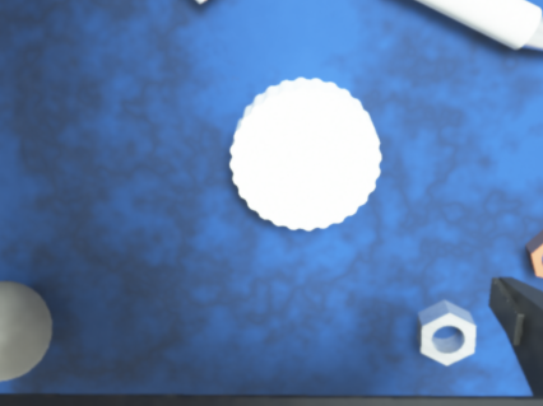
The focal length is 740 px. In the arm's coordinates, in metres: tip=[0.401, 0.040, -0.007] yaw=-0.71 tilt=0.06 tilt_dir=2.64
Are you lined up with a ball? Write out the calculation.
Ball: at (7, 332)
Spot straight below the gripper: (251, 181)
Offset right in the picture ≈ -0.070 m
Offset up in the picture ≈ -0.044 m
Picture right, in the arm's axes = (cos(yaw), sin(yaw)) = (cos(-0.71), sin(-0.71)) = (0.758, -0.652)
Picture up, in the arm's axes = (-sin(yaw), cos(yaw)) = (0.652, 0.758)
Move = offset right × picture right + offset up × picture up = -0.070 × (0.758, -0.652) + (-0.044) × (0.652, 0.758) = (-0.082, 0.012) m
Target = tip + move = (0.401, 0.040) + (-0.082, 0.012) = (0.319, 0.052) m
Length of the move = √((-0.082)² + 0.012²) = 0.083 m
Lined up (within 0.02 m)? 0.083 ≥ 0.02, so no
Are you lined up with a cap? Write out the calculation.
Cap: at (305, 154)
Spot straight below the gripper: (251, 181)
Offset right in the picture ≈ 0.015 m
Offset up in the picture ≈ 0.008 m
Picture right, in the arm's axes = (cos(yaw), sin(yaw)) = (cos(-0.71), sin(-0.71)) = (0.758, -0.652)
Picture up, in the arm's axes = (-sin(yaw), cos(yaw)) = (0.652, 0.758)
Move = offset right × picture right + offset up × picture up = 0.015 × (0.758, -0.652) + 0.008 × (0.652, 0.758) = (0.017, -0.004) m
Target = tip + move = (0.401, 0.040) + (0.017, -0.004) = (0.418, 0.036) m
Length of the move = √(0.017² + (-0.004)²) = 0.017 m
Lined up (within 0.02 m)? 0.017 < 0.02, so yes
